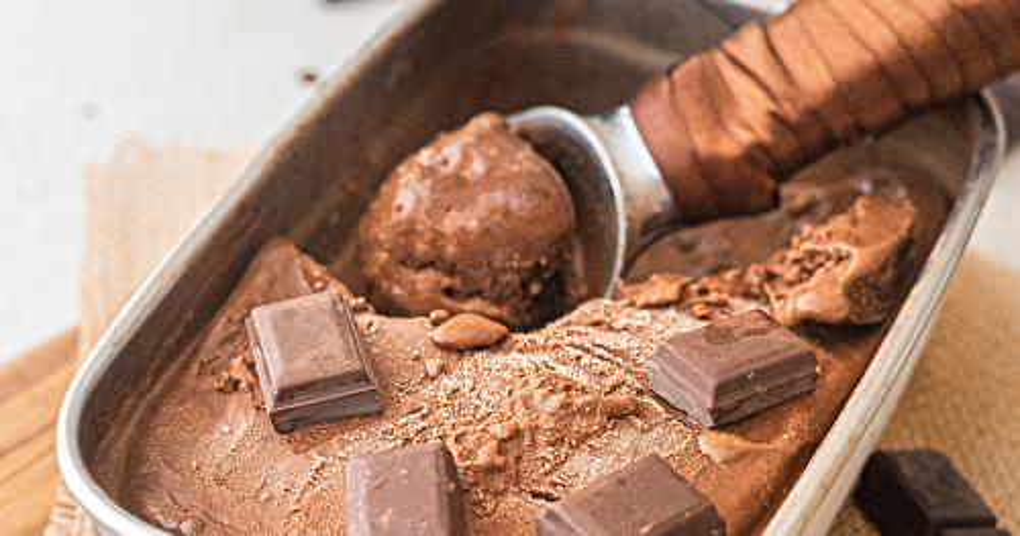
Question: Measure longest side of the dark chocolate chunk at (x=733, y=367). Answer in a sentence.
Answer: My estimate is 0.031 metres.

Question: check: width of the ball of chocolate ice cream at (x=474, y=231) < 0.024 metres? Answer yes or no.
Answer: no

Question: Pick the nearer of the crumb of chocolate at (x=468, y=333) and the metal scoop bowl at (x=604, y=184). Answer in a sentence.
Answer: The nearer one is the crumb of chocolate.

